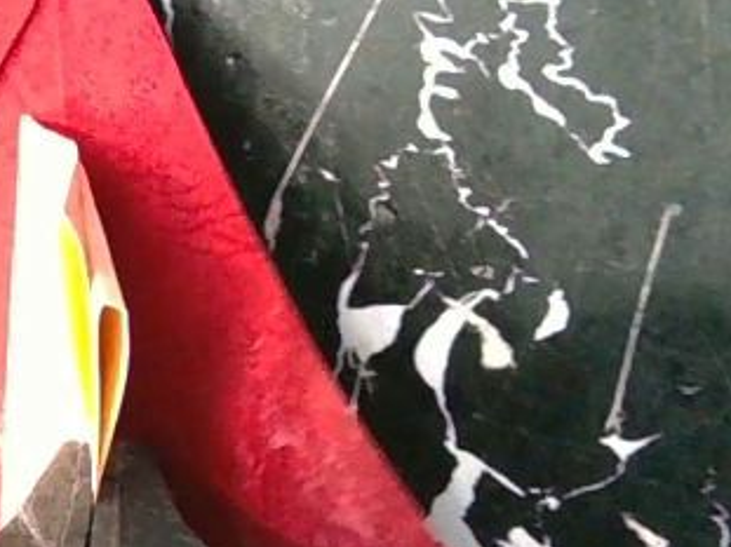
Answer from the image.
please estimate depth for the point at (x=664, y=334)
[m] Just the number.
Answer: 0.116
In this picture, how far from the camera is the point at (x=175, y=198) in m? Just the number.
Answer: 0.143
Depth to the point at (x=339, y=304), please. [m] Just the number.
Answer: 0.136
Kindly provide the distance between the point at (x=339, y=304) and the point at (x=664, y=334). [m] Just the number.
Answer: 0.040
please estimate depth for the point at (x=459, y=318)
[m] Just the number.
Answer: 0.128
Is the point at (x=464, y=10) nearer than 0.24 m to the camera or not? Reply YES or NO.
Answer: YES.
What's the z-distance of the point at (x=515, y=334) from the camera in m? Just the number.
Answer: 0.125
